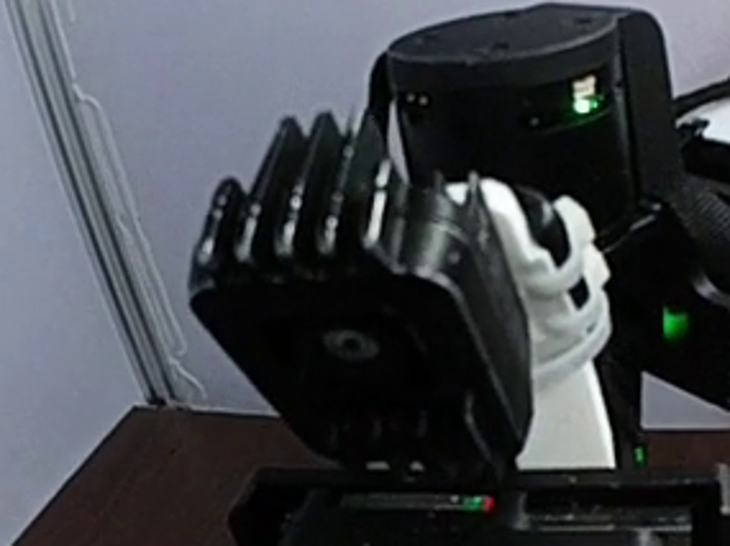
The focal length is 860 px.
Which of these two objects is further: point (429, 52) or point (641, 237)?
point (641, 237)

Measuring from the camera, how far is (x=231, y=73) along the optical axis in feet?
2.584

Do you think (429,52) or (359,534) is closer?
(359,534)

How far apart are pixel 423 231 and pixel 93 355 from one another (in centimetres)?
88.2

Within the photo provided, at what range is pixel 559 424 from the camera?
0.582 ft

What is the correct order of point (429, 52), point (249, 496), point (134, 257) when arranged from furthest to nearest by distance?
point (134, 257), point (429, 52), point (249, 496)

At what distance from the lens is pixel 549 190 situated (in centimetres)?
19.2

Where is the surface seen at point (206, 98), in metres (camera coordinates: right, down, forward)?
(-0.154, -0.168, 0.814)

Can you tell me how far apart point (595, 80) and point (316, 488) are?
107mm

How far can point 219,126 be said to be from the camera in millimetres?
823

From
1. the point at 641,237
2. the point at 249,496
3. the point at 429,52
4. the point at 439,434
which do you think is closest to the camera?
the point at 439,434

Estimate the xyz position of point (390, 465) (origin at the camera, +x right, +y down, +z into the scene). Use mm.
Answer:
(5, 36, 157)

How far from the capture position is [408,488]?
0.160 m

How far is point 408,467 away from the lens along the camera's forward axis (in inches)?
6.17

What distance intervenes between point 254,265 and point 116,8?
0.780m

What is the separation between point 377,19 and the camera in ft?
2.315

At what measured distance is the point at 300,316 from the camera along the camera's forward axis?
0.112m

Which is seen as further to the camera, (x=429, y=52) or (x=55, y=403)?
(x=55, y=403)

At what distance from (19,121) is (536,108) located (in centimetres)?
76.9

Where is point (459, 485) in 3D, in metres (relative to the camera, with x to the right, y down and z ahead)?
(0.018, 0.040, 0.157)

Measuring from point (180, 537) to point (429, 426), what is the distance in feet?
2.188

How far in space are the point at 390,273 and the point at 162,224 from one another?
0.841 meters

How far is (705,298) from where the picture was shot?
0.729 ft
